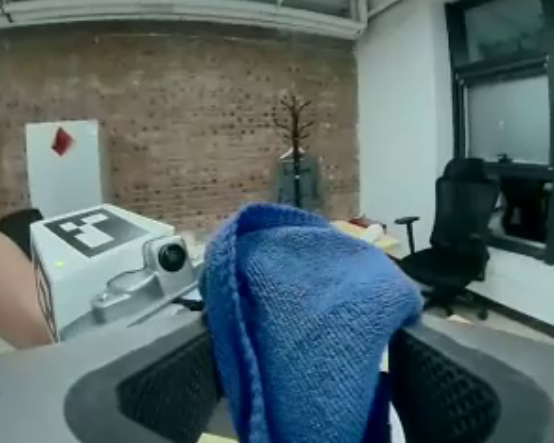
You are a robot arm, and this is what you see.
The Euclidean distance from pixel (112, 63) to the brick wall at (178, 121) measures 0.85 metres.
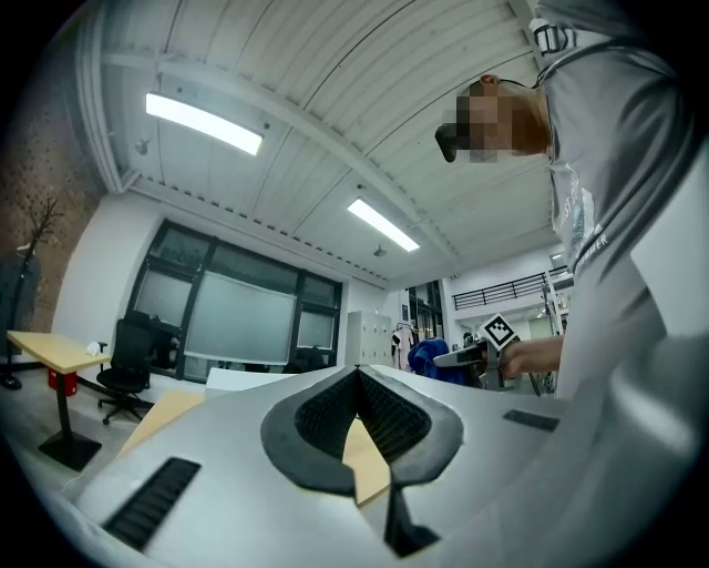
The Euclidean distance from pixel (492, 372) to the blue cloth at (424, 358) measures 0.15 metres.
